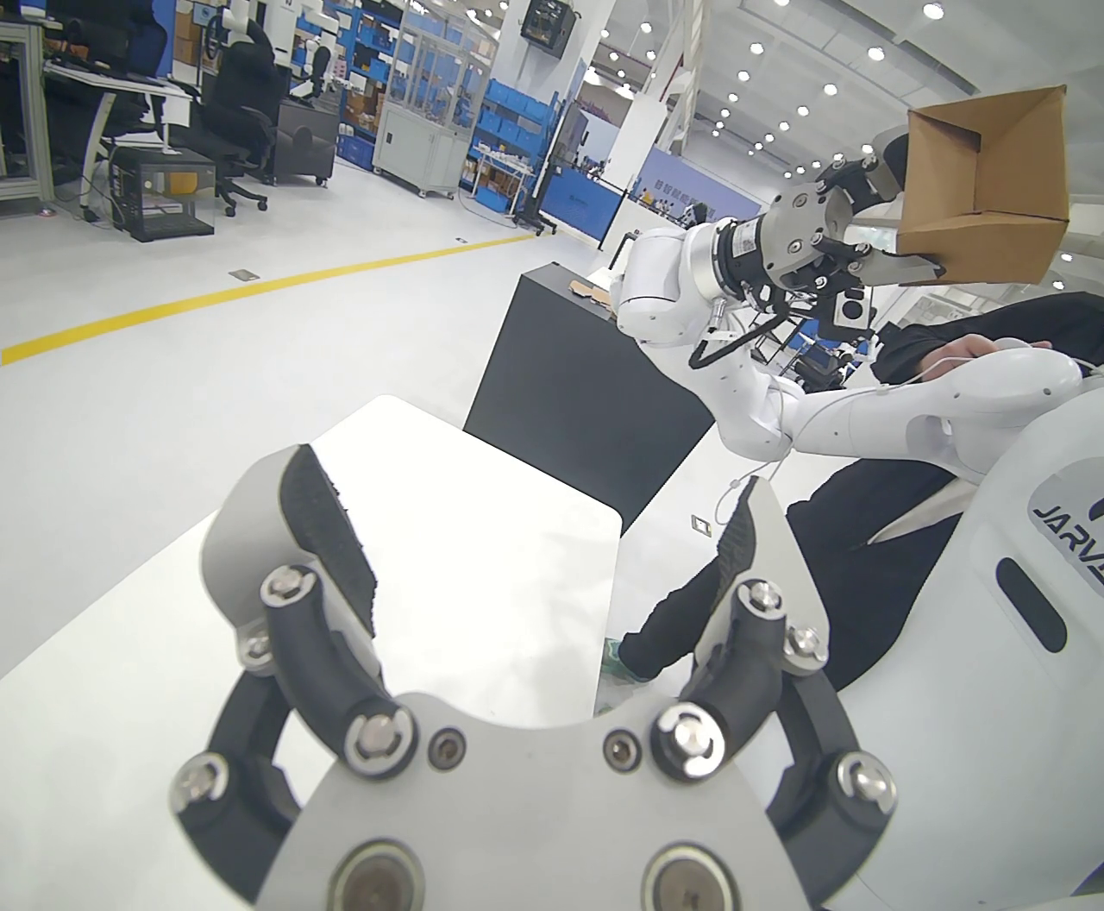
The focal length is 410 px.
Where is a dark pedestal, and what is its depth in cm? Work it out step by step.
Location: (569, 397)
Opposite edges: (497, 337), (684, 458)
Size in the image = sqrt((684 - 497)**2 + (458 - 337)**2) = 223 px
True size ~ 71.1 cm
Distance from the camera = focal length * true size / size in the image = 410 * 71.1 / 223 = 130.7 cm
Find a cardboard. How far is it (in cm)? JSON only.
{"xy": [963, 188], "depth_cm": 20.6}
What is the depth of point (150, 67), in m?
1.92
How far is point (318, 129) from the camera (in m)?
3.51
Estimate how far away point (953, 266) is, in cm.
23.9
